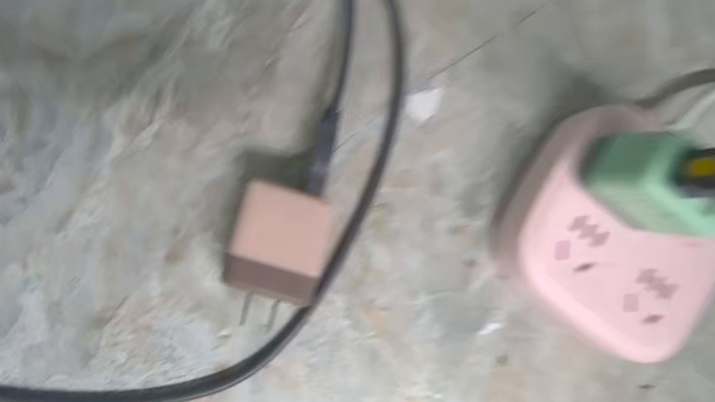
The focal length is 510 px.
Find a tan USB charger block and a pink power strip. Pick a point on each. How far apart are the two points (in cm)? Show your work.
Tan USB charger block: pixel (284, 218), depth ≈ 22.0 cm
Pink power strip: pixel (630, 284), depth ≈ 23.7 cm
Gap across the image ≈ 16.4 cm
Depth gap = 23.7 − 22.0 = 1.7 cm
Total distance = √(gap across the image² + depth gap²) = √(16.4² + 1.7²) = 16.5 cm
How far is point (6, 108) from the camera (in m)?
0.232
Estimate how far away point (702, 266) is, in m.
0.243
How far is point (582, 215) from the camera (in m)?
0.235
